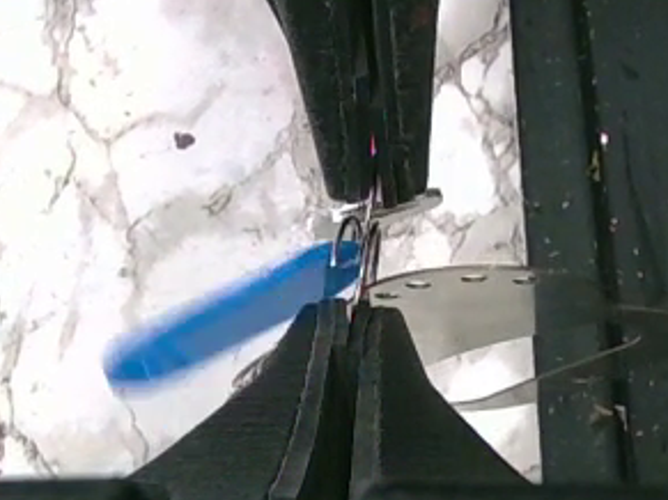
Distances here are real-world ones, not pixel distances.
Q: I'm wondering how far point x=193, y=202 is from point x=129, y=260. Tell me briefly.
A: Just about 0.035 metres.
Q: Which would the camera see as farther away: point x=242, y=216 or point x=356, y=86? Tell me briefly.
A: That would be point x=242, y=216.
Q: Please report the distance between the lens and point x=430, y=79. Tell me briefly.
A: About 0.128 metres.
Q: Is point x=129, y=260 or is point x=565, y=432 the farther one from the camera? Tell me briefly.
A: Point x=129, y=260, I'd say.
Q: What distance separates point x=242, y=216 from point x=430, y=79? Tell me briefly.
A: 0.246 metres or so.
